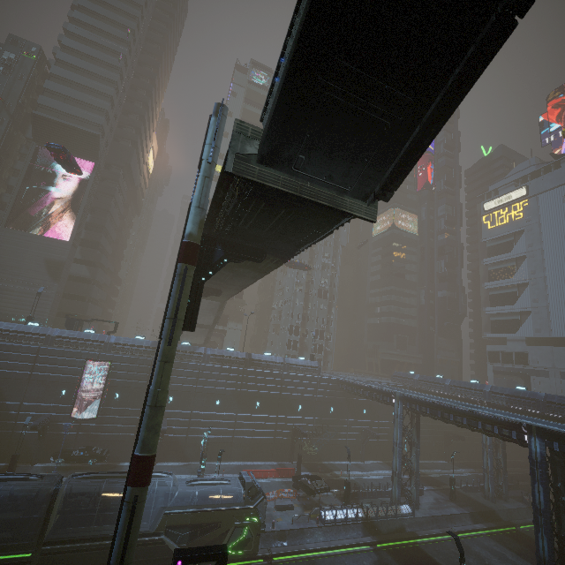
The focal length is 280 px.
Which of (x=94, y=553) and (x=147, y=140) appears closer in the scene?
(x=94, y=553)

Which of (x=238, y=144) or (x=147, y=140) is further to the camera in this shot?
(x=147, y=140)

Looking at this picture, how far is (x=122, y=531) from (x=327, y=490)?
24.6 metres

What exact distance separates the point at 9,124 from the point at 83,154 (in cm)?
1214

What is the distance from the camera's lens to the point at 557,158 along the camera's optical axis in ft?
191

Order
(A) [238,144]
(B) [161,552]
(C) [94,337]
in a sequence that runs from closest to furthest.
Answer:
(A) [238,144] → (B) [161,552] → (C) [94,337]

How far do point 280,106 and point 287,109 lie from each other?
216 millimetres

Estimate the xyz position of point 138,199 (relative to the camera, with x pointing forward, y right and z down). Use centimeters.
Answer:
(6900, -3525, -2016)

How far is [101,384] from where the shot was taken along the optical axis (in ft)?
110

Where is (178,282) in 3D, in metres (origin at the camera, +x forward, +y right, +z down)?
(12.70, -4.66, 0.02)

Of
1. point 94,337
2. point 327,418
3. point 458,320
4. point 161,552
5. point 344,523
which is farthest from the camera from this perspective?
point 458,320

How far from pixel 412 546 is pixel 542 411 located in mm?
20740

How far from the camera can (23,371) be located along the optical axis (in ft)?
103

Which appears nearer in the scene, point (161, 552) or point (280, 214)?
point (280, 214)

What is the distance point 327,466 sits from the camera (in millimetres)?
40219

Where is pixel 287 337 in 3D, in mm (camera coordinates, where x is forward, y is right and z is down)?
(58281, 1002, 11383)

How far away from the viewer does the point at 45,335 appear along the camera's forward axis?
33.0 meters

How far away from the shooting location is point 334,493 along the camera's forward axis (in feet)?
103

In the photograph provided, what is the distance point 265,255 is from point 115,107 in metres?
54.5

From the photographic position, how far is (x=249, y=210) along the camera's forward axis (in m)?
11.5

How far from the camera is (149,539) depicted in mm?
18641

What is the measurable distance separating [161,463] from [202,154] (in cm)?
3596

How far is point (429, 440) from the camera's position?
163ft
